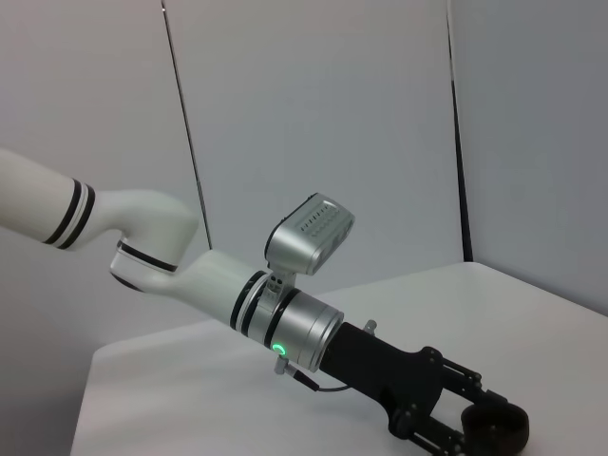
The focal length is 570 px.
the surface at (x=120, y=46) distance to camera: 71.8 centimetres
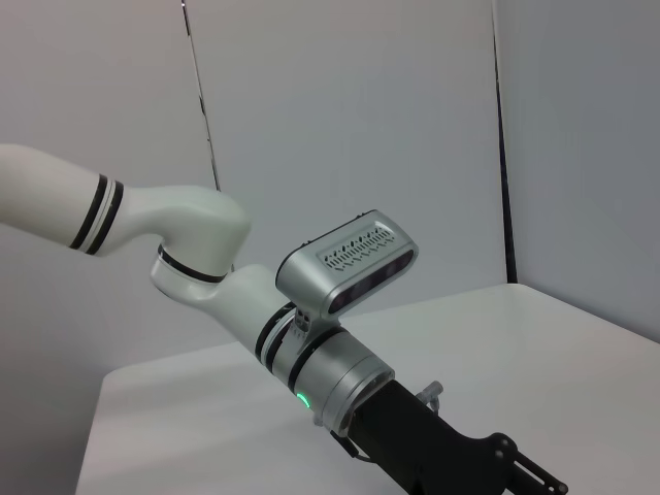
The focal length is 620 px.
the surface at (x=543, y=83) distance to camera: 79.3 centimetres
